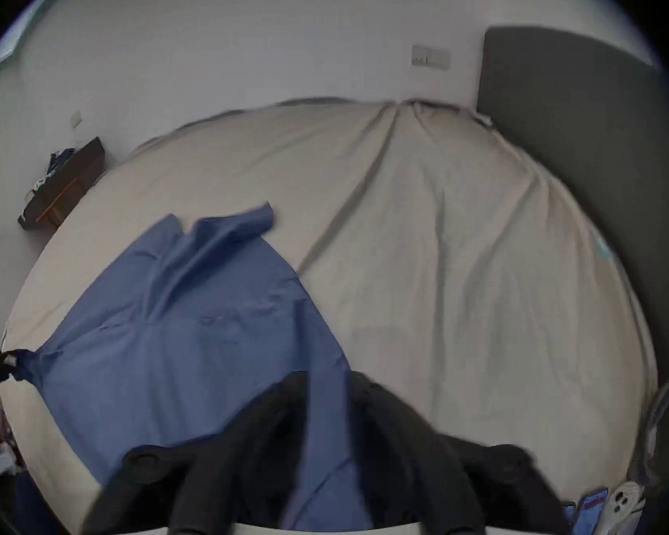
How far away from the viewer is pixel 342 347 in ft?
0.61

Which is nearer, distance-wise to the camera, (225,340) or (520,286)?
(225,340)

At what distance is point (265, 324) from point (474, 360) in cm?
19.6

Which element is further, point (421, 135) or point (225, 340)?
point (421, 135)

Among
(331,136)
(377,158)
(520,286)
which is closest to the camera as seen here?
(520,286)

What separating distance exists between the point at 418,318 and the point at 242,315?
0.554 ft

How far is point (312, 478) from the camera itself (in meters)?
0.11

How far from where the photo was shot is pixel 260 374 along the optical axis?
16.7cm

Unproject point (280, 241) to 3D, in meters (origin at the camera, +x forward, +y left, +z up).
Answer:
(0.271, 0.066, 0.032)

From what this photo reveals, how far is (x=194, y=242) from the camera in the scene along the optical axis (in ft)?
0.87

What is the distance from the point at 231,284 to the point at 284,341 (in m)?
0.10

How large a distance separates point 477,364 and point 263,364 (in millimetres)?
191

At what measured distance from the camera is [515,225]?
0.924ft

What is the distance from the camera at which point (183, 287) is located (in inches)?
9.10

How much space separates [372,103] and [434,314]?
3.165 feet

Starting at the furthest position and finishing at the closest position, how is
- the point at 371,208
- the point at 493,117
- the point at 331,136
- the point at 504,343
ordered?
the point at 493,117 > the point at 331,136 > the point at 371,208 > the point at 504,343

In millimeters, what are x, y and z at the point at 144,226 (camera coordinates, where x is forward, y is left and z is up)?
(331, 365, 87)

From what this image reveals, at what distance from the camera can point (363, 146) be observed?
1.479 ft

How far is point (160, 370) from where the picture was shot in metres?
0.17

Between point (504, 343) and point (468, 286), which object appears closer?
point (504, 343)

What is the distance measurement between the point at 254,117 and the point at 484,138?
2.728 ft

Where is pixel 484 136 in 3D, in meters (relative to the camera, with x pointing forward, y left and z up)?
(0.565, -0.494, 0.437)

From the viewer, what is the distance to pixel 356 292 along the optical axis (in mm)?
221
